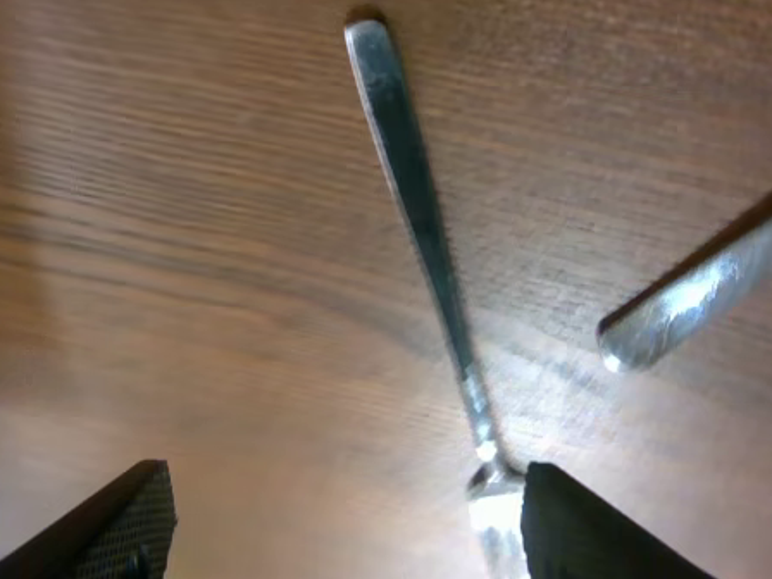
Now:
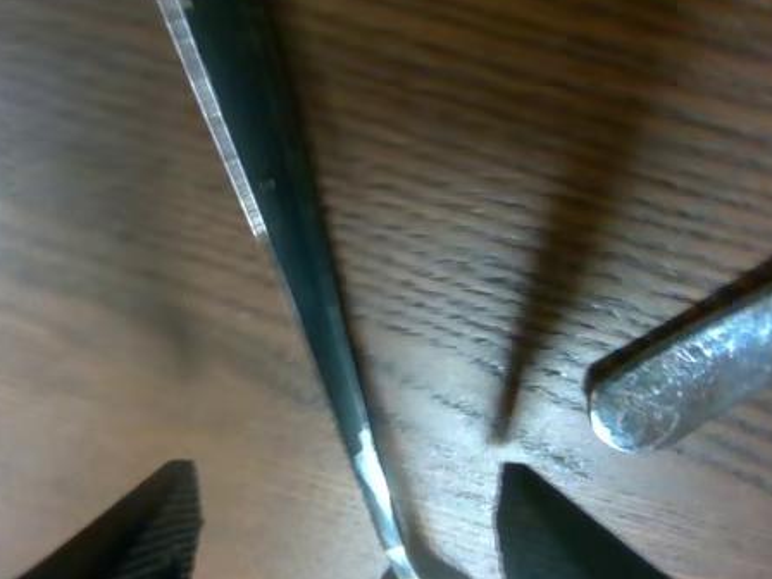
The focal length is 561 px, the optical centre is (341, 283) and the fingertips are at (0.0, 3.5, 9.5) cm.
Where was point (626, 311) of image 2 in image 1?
[616, 289]
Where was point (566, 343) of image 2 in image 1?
[584, 310]
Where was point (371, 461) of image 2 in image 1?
[471, 387]
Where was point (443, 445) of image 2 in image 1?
[512, 379]
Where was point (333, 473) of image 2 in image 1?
[440, 405]
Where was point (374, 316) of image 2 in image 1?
[472, 299]
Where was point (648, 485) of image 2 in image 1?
[639, 399]
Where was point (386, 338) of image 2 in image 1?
[478, 312]
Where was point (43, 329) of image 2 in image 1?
[263, 317]
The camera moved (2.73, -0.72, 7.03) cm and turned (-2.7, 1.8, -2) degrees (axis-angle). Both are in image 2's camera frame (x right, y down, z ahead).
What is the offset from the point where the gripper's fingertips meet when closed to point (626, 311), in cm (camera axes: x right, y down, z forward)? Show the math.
In image 1: (616, 289)
Lens distortion: small
Corrected for the turn = (616, 289) rotated by (2.7, -1.8, 2) degrees = (595, 272)
Disparity in y = 272 - 311 = -39 px
Pixels from centre = 272 - 283 = -11 px
Depth = (focal length * move down - pixels from centre * move ahead) / disparity = (561 * (-0.72) - (-11) * 7.03) / (-39) = (-403.92 - (-77.33)) / (-39) = -326.59 / (-39) = 8.4 cm
Right of the camera = (x - centre x) * depth / focal length = (626 - 341) * 8.4 / 561 = 4.3 cm
Down from the camera = (y - centre y) * depth / focal length = (311 - 283) * 8.4 / 561 = 0.4 cm
From the fingertips = (right, down, depth) - fingertips = (4.3, 0.4, 8.4) - (0.0, 3.5, 9.5) = (4.3, -3.1, -1.1) cm
Is that point where the fingertips would close? no
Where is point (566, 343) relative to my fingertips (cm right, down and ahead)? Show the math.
In image 1: (584, 310)
Lens distortion: small
Corrected for the turn = (584, 310) rotated by (2.7, -1.8, 2) degrees = (562, 291)
Disparity in y = 291 - 343 = -52 px
Pixels from centre = 291 - 283 = 8 px
Depth = (focal length * move down - pixels from centre * move ahead) / disparity = (561 * (-0.72) - 8 * 7.03) / (-52) = (-403.92 - 56.24) / (-52) = -460.16 / (-52) = 8.8 cm
Right of the camera = (x - centre x) * depth / focal length = (566 - 341) * 8.8 / 561 = 3.5 cm
Down from the camera = (y - centre y) * depth / focal length = (343 - 283) * 8.8 / 561 = 0.9 cm
From the fingertips = (right, down, depth) - fingertips = (3.5, 0.9, 8.8) - (0.0, 3.5, 9.5) = (3.5, -2.6, -0.7) cm
Is that point where the fingertips would close? no
